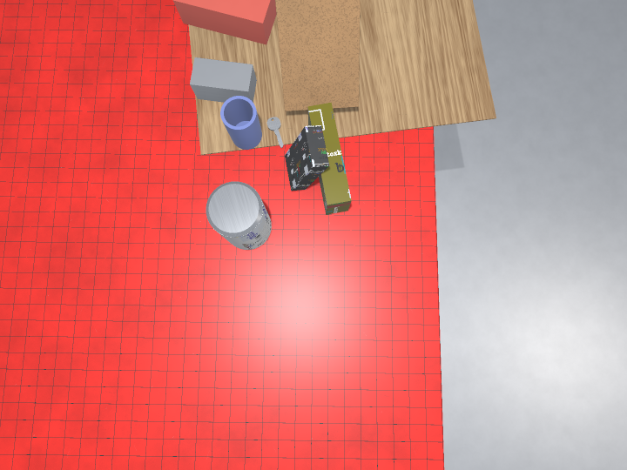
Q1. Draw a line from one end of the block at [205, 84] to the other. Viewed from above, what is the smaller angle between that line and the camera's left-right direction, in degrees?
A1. 8°

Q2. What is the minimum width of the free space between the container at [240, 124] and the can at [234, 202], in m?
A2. 0.08m

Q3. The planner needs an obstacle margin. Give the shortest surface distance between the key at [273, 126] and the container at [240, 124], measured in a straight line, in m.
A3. 0.01m

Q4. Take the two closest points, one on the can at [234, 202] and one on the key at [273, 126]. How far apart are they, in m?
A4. 0.09m

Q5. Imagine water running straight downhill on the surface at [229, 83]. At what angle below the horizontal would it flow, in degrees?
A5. 1°

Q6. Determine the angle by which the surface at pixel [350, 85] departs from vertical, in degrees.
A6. 44°

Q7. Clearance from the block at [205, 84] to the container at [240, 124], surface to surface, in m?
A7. 0.02m

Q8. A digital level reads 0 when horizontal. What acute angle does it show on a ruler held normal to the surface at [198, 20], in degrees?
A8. 0°

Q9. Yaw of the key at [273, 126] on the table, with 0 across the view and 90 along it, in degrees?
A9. 72°

